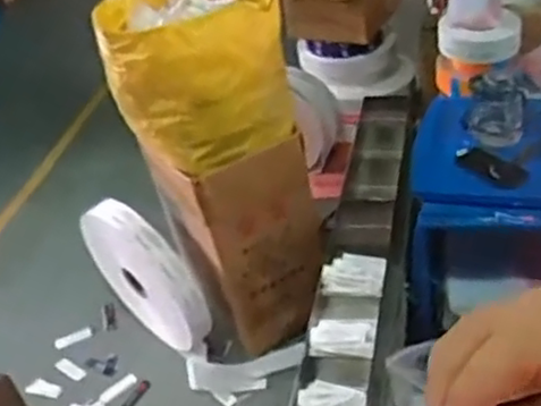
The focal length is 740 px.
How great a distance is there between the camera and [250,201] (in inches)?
60.68

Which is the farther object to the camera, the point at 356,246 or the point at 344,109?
the point at 344,109

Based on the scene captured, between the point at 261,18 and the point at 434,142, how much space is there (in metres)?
0.51

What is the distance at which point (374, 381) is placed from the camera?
4.391 ft

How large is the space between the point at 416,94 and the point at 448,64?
1.958 feet

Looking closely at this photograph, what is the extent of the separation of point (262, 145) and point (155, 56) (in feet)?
0.91

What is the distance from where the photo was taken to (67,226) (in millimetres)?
1912

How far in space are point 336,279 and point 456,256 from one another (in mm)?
306

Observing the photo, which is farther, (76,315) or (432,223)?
(76,315)

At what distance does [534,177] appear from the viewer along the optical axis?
1615 mm

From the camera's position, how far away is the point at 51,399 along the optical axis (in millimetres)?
1844

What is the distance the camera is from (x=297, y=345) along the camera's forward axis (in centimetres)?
175.6

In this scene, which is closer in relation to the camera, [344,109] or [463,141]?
[463,141]

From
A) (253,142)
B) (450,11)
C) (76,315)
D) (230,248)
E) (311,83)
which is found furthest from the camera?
(311,83)

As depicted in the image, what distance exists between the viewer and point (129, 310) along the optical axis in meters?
1.99

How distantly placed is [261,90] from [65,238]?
0.76 m

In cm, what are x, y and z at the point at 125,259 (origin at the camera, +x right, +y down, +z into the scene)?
(-32.9, 12.7, 173.3)

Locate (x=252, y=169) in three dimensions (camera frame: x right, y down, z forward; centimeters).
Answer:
(-3.5, -6.7, 148.8)

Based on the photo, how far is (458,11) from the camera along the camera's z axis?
178.2 cm

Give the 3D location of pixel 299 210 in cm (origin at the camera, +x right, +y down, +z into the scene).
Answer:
(6.7, 1.6, 165.5)

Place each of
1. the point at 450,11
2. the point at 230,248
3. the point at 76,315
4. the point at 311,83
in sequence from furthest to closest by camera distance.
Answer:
the point at 311,83, the point at 76,315, the point at 450,11, the point at 230,248

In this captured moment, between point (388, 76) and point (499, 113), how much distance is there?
719 mm

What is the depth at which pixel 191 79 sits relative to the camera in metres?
1.39
